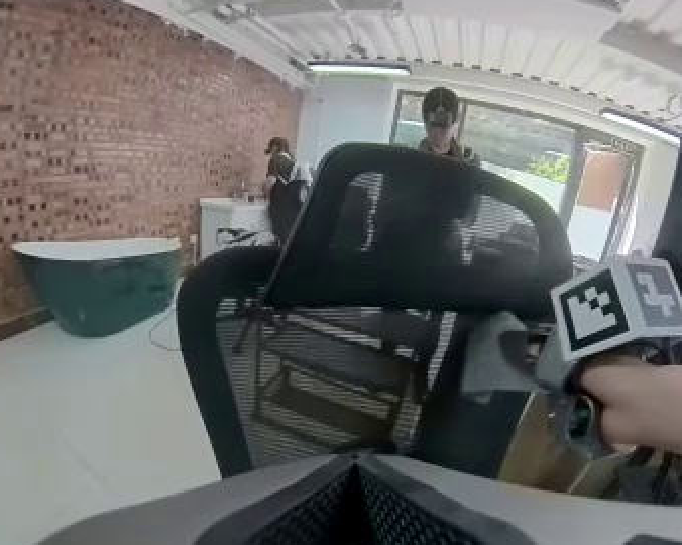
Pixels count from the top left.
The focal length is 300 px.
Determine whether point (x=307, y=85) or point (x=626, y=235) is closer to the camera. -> Point (x=626, y=235)
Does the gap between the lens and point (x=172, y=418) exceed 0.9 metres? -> Yes
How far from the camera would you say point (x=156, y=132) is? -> Roughly 2.37 metres
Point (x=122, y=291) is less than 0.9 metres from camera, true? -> No
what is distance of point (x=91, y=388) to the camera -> Roughly 1.33 metres
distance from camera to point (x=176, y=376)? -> Roughly 1.57 metres
